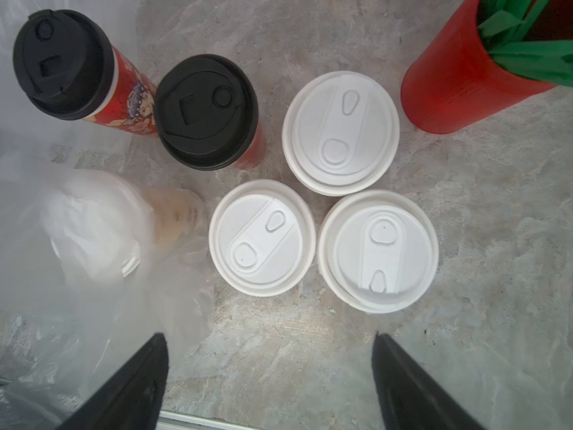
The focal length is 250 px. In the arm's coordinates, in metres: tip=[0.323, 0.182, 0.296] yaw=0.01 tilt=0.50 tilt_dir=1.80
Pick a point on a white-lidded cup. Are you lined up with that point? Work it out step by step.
White-lidded cup: at (340, 133)
Where the gripper would land: (292, 275)
Error right in the picture ≈ 0.035 m
Error up in the picture ≈ 0.103 m
Picture right, in the arm's axes = (cos(yaw), sin(yaw)) = (cos(0.01), sin(0.01)) = (1.000, 0.010)
Picture up, in the arm's axes = (-sin(yaw), cos(yaw)) = (-0.010, 1.000)
Move = error right · picture right + error up · picture up = 0.035 · (1.000, 0.010) + 0.103 · (-0.010, 1.000) = (0.034, 0.103) m
Target = tip + move = (0.323, 0.182) + (0.034, 0.103) = (0.357, 0.285) m
Length of the move = √(0.034² + 0.103²) = 0.108 m
Lined up (within 0.02 m)? 0.108 ≥ 0.02, so no
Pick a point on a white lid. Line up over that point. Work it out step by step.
White lid: at (378, 239)
Where the gripper would land: (292, 275)
Error right in the picture ≈ 0.063 m
Error up in the picture ≈ 0.029 m
Picture right, in the arm's axes = (cos(yaw), sin(yaw)) = (cos(0.01), sin(0.01)) = (1.000, 0.010)
Picture up, in the arm's axes = (-sin(yaw), cos(yaw)) = (-0.010, 1.000)
Move = error right · picture right + error up · picture up = 0.063 · (1.000, 0.010) + 0.029 · (-0.010, 1.000) = (0.063, 0.030) m
Target = tip + move = (0.323, 0.182) + (0.063, 0.030) = (0.386, 0.212) m
Length of the move = √(0.063² + 0.030²) = 0.070 m
Lined up to begin with (within 0.02 m)? 0.070 ≥ 0.02, so no
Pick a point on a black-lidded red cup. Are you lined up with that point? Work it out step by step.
Black-lidded red cup: at (206, 105)
Where the gripper would land: (292, 275)
Error right in the picture ≈ -0.070 m
Error up in the picture ≈ 0.126 m
Picture right, in the arm's axes = (cos(yaw), sin(yaw)) = (cos(0.01), sin(0.01)) = (1.000, 0.010)
Picture up, in the arm's axes = (-sin(yaw), cos(yaw)) = (-0.010, 1.000)
Move = error right · picture right + error up · picture up = -0.070 · (1.000, 0.010) + 0.126 · (-0.010, 1.000) = (-0.071, 0.125) m
Target = tip + move = (0.323, 0.182) + (-0.071, 0.125) = (0.252, 0.307) m
Length of the move = √((-0.071)² + 0.125²) = 0.144 m
Lined up (within 0.02 m)? 0.144 ≥ 0.02, so no
